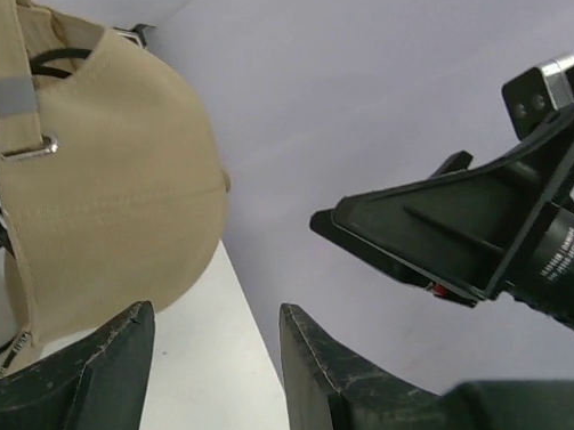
required lateral move for the fabric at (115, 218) = left
axial distance tip to the fabric (cm) = 6.5
